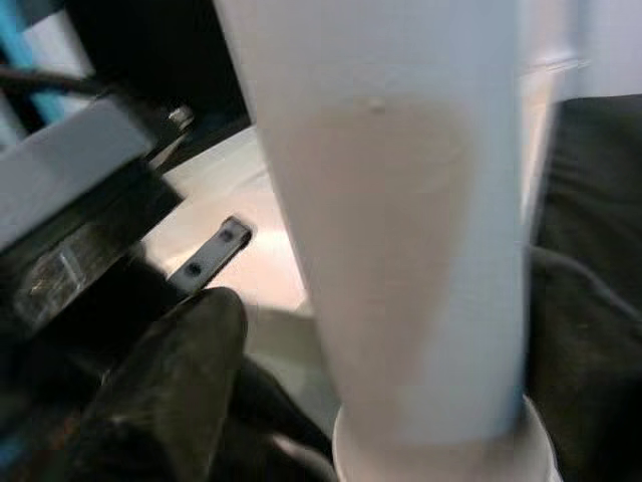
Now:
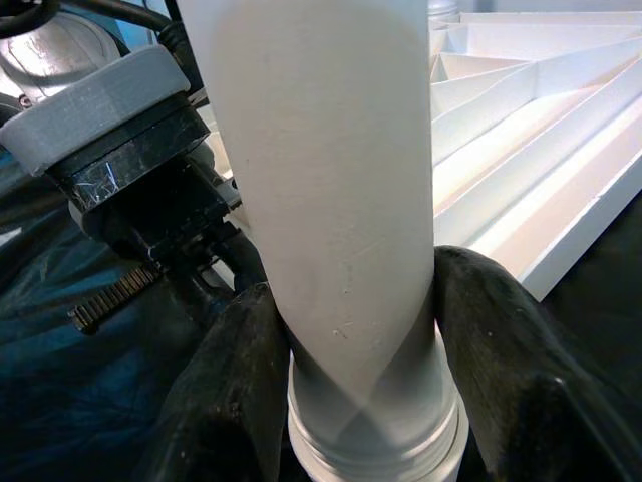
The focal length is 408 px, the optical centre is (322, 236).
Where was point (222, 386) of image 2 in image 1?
on the gripper
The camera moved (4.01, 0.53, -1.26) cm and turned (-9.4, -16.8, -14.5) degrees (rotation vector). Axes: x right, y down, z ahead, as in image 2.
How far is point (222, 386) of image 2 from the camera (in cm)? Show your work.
In image 1: it moves with the camera, so can't triangulate
Depth by eye: about 6.1 cm
